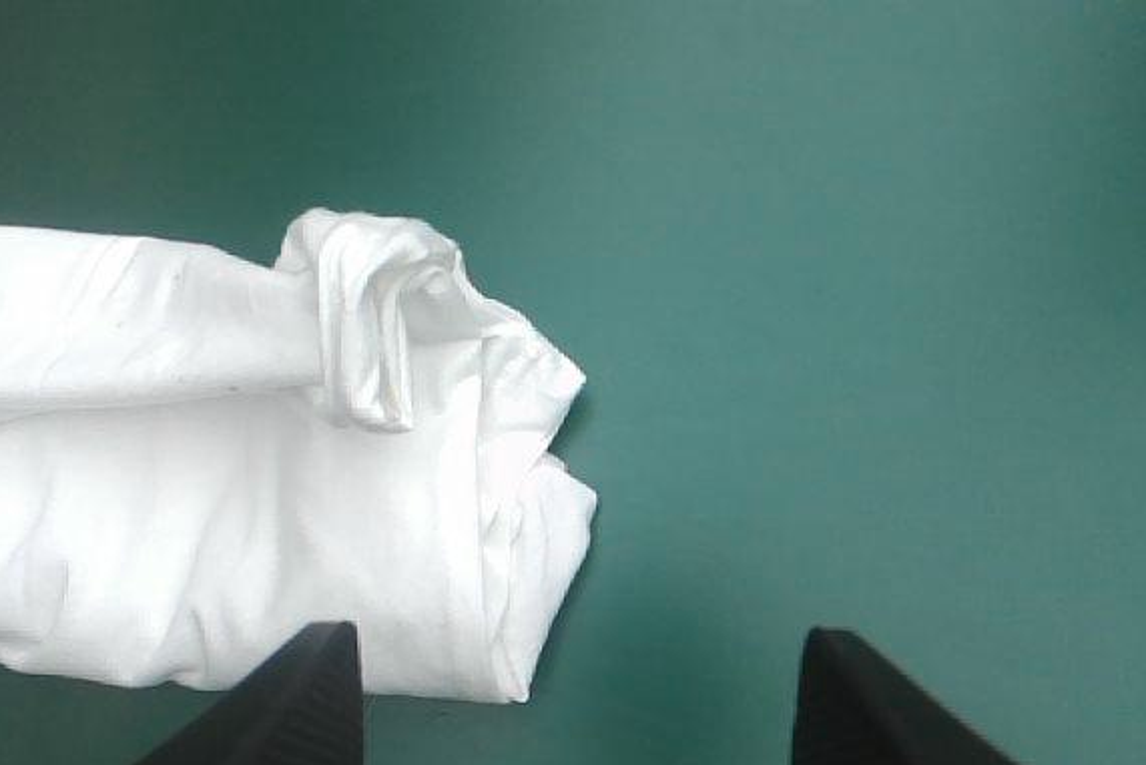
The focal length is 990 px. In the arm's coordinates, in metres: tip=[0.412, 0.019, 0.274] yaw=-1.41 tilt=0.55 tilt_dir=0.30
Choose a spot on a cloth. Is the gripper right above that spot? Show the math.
Cloth: at (197, 450)
Where the gripper would land: (616, 652)
Error right in the image: about -0.138 m
Error up in the image: about 0.062 m
Image right, in the arm's axes = (cos(yaw), sin(yaw)) = (cos(-1.41), sin(-1.41)) = (0.160, -0.987)
Image up, in the arm's axes = (-sin(yaw), cos(yaw)) = (0.987, 0.160)
Move = error right * image right + error up * image up = -0.138 * (0.160, -0.987) + 0.062 * (0.987, 0.160) = (0.039, 0.146) m
Target = tip + move = (0.412, 0.019) + (0.039, 0.146) = (0.451, 0.165) m
Distance to move = sqrt(0.039^2 + 0.146^2) = 0.151 m
Lined up (within 0.02 m)? 0.151 >= 0.02, so no
